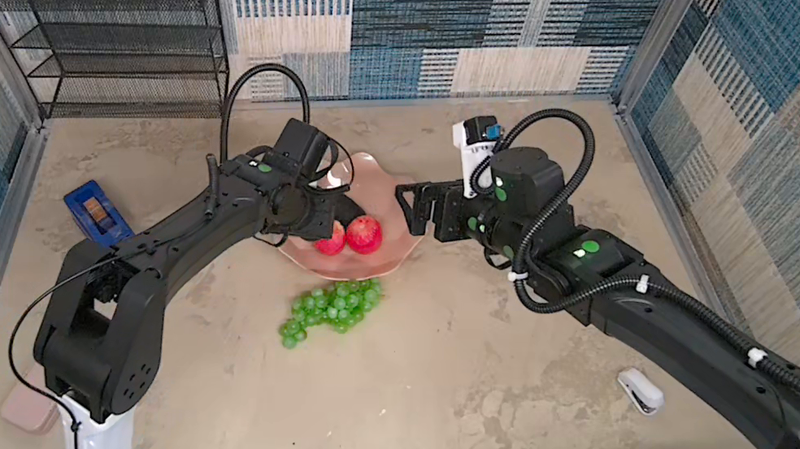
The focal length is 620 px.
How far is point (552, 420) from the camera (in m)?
0.85
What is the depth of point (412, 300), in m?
0.96
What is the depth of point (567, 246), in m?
0.59
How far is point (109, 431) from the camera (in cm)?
55.9
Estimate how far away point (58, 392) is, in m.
0.54
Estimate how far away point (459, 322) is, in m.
0.94
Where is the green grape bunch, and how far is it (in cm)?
(338, 305), 90.0 cm
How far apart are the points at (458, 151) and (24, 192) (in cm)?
80.7
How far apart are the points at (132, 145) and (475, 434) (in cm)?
76.9
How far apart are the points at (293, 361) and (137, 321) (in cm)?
46.4
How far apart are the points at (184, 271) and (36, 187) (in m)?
0.67
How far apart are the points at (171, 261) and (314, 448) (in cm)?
43.0
